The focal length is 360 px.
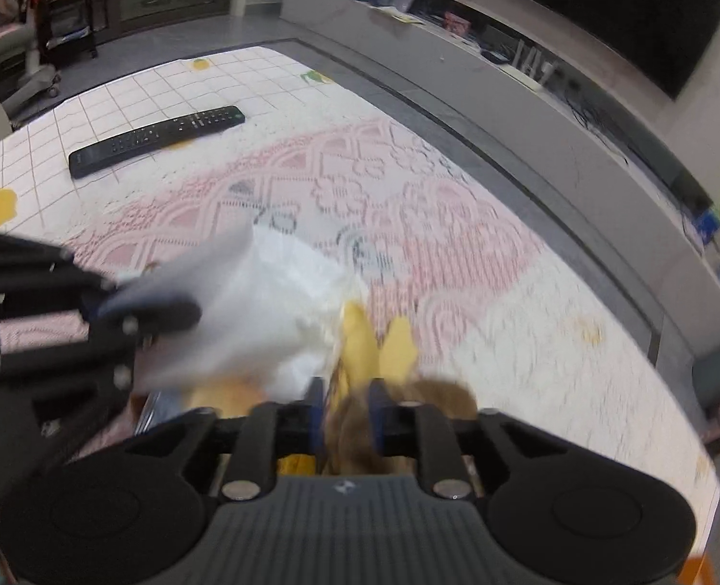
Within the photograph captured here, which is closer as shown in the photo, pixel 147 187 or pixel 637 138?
pixel 147 187

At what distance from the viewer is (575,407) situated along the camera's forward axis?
0.937ft

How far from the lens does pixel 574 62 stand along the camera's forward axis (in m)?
1.127

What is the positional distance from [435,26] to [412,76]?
321 millimetres

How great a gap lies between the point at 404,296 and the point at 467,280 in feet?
0.238

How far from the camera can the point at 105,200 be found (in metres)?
0.279

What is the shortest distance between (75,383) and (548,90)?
5.756ft

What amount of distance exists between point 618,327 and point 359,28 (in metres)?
1.872

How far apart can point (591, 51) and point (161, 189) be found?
1682 mm

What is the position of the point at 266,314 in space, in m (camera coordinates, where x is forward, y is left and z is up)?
(0.174, 0.047, -0.011)

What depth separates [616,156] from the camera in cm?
108.2

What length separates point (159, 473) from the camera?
0.052 meters

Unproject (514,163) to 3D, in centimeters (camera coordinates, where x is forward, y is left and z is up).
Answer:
(135.1, -65.6, 54.5)

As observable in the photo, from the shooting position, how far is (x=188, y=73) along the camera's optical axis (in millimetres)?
441

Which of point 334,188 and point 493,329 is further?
point 334,188

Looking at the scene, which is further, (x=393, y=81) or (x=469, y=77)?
(x=393, y=81)

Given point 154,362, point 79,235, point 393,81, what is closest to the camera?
point 154,362

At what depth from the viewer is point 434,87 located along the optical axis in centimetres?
146.1

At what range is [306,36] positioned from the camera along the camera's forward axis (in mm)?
1677

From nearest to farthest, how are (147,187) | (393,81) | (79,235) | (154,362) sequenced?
(154,362), (79,235), (147,187), (393,81)

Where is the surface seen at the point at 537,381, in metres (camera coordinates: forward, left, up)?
(0.291, -0.162, -0.080)

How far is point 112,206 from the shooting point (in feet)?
0.909

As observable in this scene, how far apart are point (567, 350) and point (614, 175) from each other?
1.215 meters
